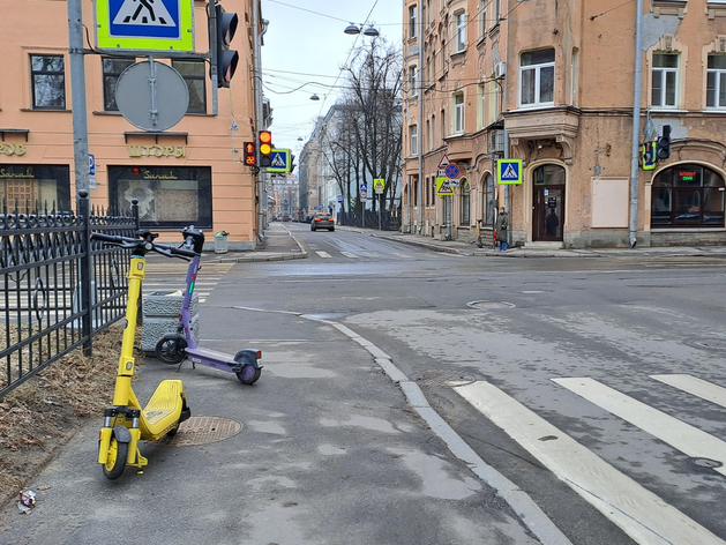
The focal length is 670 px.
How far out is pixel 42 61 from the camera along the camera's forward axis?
74.7 feet

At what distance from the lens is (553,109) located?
24.3 m

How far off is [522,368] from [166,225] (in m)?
19.7

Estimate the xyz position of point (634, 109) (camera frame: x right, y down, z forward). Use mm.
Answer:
(10350, -6232, 25391)

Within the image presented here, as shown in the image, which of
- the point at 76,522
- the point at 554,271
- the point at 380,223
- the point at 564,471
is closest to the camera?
the point at 76,522

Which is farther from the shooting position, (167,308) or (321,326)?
(321,326)

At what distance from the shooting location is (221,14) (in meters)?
7.26

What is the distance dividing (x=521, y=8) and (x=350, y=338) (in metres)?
20.7

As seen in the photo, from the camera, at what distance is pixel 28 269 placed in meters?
4.73

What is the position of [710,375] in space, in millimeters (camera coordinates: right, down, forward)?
(3459, 1028, 6625)

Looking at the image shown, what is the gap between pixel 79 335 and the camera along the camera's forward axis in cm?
591

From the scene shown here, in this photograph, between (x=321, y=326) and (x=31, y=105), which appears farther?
(x=31, y=105)

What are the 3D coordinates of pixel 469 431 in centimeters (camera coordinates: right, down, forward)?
(81, 121, 507)

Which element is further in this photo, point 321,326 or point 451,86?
point 451,86

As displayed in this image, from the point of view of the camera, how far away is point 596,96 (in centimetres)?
2556

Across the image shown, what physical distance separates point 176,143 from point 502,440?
21.1 metres

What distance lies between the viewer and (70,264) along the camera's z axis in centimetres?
567

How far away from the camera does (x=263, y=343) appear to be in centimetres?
810

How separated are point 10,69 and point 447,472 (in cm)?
2365

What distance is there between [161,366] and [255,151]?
48.4 ft

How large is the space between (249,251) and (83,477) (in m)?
21.2

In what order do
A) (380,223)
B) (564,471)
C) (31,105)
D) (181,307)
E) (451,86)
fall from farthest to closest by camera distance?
1. (380,223)
2. (451,86)
3. (31,105)
4. (181,307)
5. (564,471)

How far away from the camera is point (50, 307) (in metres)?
5.20
